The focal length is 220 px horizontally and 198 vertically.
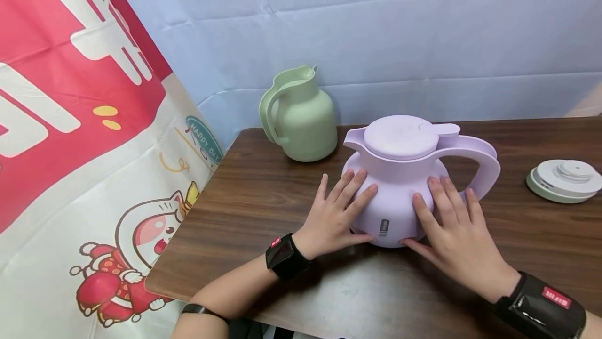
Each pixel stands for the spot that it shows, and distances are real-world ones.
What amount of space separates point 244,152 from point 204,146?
21.6 cm

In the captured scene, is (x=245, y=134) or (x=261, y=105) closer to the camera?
(x=261, y=105)

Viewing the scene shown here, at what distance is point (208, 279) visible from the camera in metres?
0.46

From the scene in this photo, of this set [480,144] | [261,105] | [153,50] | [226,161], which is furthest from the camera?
[226,161]

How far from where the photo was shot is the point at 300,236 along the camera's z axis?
14.04 inches

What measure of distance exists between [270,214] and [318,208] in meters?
0.21

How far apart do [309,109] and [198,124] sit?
47.2 centimetres

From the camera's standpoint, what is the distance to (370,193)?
1.017ft

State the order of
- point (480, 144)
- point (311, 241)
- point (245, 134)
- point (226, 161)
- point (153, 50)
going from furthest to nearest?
point (245, 134)
point (226, 161)
point (153, 50)
point (311, 241)
point (480, 144)

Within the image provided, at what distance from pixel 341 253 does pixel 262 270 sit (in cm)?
18.2

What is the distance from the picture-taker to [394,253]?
41.7 centimetres

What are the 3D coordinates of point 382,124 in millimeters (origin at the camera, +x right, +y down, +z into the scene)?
(115, -66, 299)

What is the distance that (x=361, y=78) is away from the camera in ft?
1.90

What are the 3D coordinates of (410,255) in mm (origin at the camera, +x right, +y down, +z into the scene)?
(208, 173, 407)

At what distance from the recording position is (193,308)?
356 millimetres

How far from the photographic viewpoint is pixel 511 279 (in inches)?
10.38

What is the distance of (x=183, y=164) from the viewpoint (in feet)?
1.97

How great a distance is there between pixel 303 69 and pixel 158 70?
36.4cm

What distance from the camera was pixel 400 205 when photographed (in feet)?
1.01

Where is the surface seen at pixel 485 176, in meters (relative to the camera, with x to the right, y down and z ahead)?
(0.244, 0.010, 0.288)

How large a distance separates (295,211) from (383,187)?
268mm

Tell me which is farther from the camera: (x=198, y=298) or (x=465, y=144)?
(x=198, y=298)

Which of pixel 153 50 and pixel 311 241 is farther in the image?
pixel 153 50
